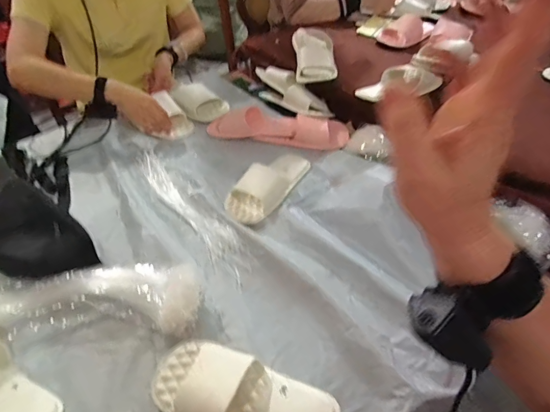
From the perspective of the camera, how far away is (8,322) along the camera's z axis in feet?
1.737

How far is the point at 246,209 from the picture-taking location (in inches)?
28.39

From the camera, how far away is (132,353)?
52.4 centimetres

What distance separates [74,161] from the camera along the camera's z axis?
0.826 m

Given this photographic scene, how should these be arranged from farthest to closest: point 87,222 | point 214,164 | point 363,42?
point 363,42 > point 214,164 > point 87,222

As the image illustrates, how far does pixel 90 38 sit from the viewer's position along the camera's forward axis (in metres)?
0.954

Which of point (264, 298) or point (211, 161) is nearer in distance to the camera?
point (264, 298)

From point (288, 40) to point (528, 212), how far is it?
2.369 ft

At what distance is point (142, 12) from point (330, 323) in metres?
0.956

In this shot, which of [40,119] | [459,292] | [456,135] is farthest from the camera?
[40,119]

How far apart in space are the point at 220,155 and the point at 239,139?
0.219ft

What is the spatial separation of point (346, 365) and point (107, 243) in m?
0.444

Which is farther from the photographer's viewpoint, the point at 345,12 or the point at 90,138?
the point at 345,12

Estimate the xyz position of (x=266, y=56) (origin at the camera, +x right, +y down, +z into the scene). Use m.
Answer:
(-0.024, -0.427, 1.072)

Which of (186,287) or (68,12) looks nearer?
(186,287)

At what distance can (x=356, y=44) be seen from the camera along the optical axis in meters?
1.084

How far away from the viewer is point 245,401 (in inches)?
18.56

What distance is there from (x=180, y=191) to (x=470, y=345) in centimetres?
59.5

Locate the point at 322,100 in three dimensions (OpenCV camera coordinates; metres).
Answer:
(0.122, -0.273, 0.972)

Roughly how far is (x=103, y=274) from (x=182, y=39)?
2.779ft

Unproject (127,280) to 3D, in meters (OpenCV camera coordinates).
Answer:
(-0.220, 0.111, 0.553)

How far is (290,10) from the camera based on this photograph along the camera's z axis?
1234mm

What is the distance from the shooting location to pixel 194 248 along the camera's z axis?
0.651m
